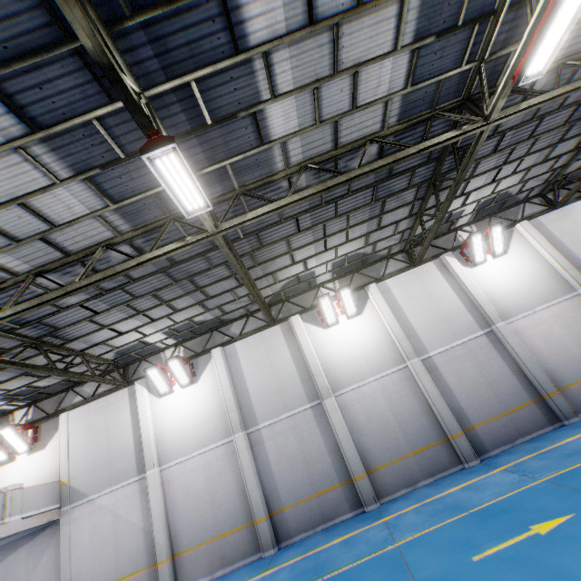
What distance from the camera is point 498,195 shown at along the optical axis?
44.6 feet

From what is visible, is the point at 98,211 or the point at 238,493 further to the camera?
the point at 238,493

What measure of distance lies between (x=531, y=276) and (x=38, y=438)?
2410cm

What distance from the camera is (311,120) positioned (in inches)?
271

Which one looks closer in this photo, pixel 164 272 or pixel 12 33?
pixel 12 33

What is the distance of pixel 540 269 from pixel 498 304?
275 cm

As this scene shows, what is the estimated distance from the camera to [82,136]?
17.9ft

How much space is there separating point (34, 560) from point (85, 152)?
16044 mm

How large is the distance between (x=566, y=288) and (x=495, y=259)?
9.82 feet

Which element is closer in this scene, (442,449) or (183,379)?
(442,449)

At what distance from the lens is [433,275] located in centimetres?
1397

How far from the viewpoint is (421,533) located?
23.8 ft

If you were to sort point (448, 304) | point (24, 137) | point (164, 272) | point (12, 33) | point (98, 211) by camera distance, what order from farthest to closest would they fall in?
1. point (448, 304)
2. point (164, 272)
3. point (98, 211)
4. point (24, 137)
5. point (12, 33)

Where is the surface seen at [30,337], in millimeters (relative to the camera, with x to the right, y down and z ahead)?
(-8897, 1599, 9938)

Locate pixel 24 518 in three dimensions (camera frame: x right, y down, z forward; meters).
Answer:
(-9.81, 8.41, 10.70)

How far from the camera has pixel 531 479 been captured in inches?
300

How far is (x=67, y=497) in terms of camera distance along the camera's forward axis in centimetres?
1223

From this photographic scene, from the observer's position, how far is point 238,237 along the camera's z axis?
31.1 ft

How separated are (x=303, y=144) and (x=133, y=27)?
13.2 feet

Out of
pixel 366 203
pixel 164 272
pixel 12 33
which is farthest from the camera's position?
pixel 366 203

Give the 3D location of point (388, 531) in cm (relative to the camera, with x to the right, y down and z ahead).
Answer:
(274, 677, 816)

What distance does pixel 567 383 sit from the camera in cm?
1135

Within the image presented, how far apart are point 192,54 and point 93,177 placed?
3.24m
